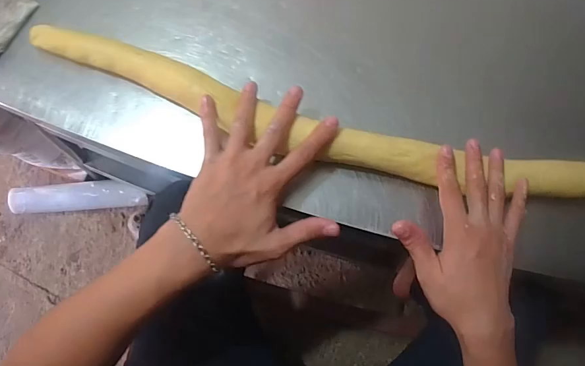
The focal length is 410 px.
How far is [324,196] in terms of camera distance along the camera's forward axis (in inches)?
16.84

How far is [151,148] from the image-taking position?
0.438m

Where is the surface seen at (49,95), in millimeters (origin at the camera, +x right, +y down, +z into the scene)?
(-323, -108, 460)

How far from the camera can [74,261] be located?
1120mm

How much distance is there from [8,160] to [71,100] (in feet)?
3.512

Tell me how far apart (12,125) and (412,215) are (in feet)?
2.801

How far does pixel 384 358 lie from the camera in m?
0.652

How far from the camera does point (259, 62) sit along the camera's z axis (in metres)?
0.472

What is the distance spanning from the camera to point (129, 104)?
17.86 inches

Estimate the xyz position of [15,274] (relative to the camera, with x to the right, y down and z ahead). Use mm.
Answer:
(-886, 332, 1078)

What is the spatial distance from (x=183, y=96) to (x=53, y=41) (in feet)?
0.706

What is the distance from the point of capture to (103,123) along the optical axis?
446 millimetres

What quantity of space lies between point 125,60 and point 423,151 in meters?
0.353

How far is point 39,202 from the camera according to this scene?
1110mm

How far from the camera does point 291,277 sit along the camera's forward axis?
44.77 inches

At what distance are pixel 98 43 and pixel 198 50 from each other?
0.129m

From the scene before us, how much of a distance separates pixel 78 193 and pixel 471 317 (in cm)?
114.4

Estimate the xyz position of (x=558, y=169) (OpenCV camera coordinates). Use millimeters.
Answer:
(319, -5, 411)
